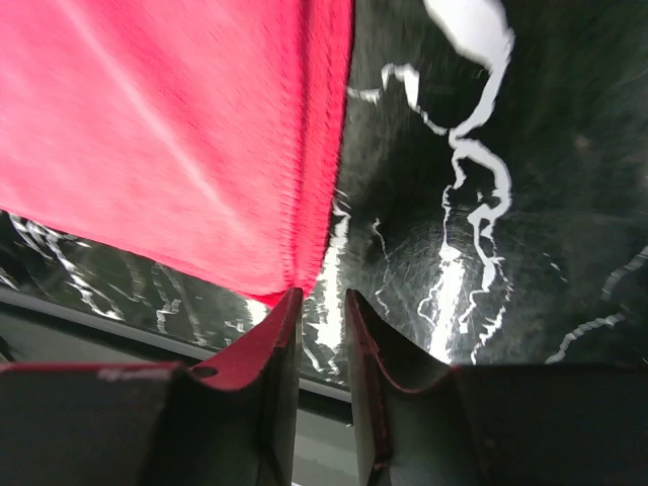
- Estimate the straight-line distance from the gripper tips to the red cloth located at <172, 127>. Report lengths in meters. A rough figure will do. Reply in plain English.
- Looks like 0.08 m.
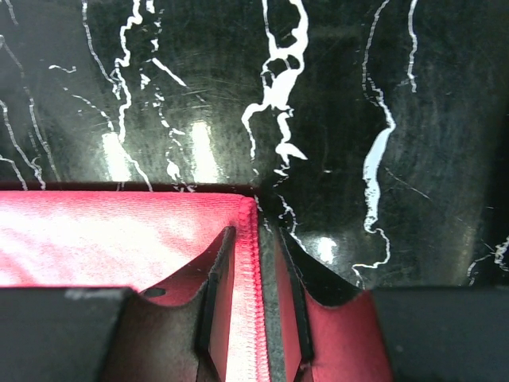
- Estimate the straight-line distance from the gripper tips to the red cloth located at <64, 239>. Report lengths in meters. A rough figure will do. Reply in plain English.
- Looks like 0.11 m.
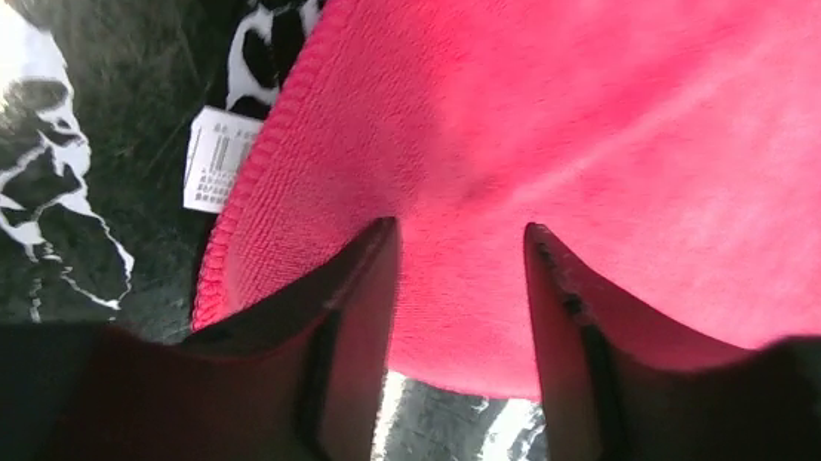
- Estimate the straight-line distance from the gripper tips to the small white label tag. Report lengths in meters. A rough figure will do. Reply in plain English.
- Looks like 0.06 m.
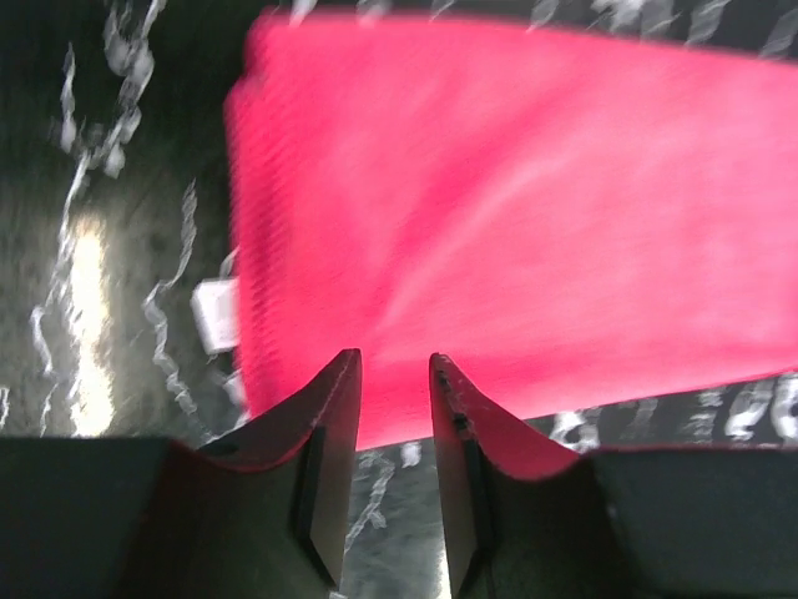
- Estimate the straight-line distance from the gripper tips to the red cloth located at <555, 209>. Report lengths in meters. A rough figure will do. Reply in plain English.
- Looks like 0.11 m.
